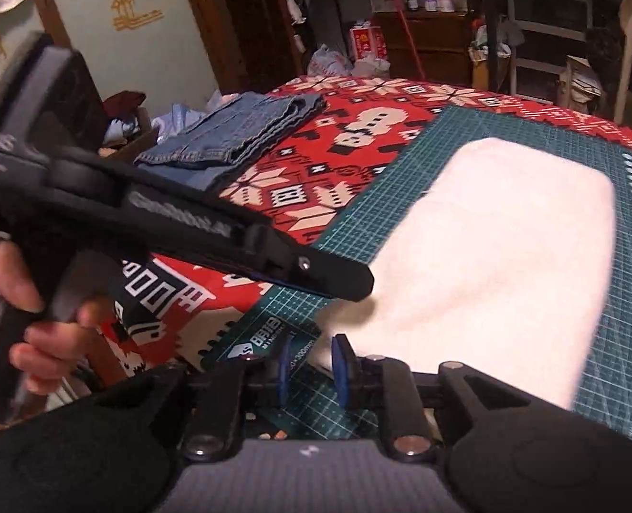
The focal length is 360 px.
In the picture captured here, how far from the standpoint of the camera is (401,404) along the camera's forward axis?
0.066 m

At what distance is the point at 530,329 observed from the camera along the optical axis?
161 millimetres

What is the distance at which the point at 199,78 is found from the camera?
1548 mm

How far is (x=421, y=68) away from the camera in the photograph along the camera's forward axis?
5.088 ft

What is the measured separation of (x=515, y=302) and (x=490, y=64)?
60.82 inches

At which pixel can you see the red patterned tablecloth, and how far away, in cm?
[369, 131], 41.5 cm

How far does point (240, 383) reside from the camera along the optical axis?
8.0 centimetres

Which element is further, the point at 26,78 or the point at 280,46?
the point at 280,46

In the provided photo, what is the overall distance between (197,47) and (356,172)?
1600 millimetres

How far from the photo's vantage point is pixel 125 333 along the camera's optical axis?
25.6cm

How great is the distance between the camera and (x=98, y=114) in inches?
6.05

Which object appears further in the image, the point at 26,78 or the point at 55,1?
the point at 55,1

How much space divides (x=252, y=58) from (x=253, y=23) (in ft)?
1.058

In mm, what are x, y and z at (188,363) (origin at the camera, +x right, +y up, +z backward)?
(-87, -73, -223)

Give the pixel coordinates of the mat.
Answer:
(631, 323)

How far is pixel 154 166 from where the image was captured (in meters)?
0.432

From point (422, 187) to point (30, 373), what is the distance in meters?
0.319

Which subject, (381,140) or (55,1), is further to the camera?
(55,1)

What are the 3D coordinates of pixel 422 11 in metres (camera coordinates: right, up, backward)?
(0.522, 1.183, -1.362)
